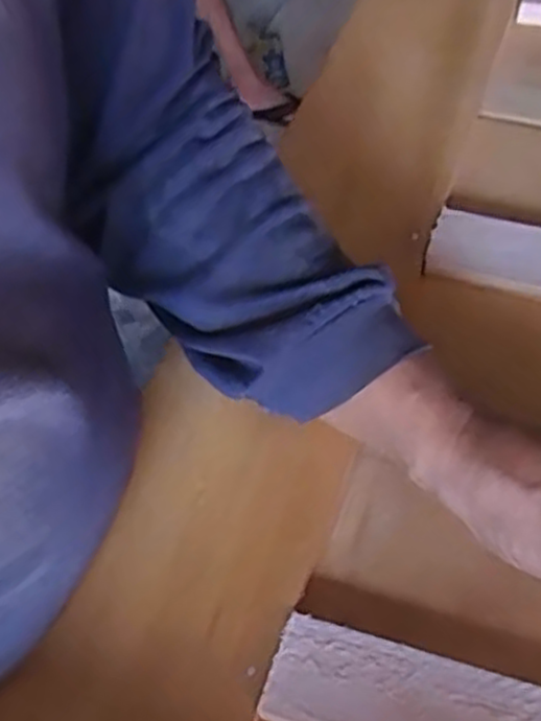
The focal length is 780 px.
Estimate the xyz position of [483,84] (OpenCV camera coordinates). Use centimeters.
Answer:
(14.3, -18.0, 56.4)

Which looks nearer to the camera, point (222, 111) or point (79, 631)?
point (79, 631)

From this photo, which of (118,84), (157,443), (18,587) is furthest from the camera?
(157,443)

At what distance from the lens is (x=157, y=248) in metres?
0.38

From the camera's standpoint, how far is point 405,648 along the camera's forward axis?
31.0 cm

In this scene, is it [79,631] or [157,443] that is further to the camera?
[157,443]

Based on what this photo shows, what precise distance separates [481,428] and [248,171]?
157 mm

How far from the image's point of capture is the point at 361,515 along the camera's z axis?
36.2 cm

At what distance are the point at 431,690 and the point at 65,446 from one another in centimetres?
17.5

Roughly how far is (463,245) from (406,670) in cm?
25.2

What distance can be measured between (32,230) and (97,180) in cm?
9.3

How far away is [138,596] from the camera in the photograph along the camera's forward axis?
1.097ft

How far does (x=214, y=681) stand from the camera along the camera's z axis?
0.30 meters

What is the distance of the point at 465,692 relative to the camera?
11.65 inches

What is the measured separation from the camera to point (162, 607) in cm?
32.7

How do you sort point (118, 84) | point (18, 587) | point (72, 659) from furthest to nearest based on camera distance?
point (118, 84) → point (72, 659) → point (18, 587)

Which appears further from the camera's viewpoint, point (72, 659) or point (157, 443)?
point (157, 443)

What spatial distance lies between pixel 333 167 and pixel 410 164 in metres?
0.05

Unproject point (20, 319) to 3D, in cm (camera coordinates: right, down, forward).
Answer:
(-8.9, -1.3, 28.4)

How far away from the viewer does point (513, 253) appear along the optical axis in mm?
454

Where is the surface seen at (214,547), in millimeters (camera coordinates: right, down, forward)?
(-26, 86, 345)

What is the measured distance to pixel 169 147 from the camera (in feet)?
1.23

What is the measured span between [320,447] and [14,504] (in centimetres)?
15.4
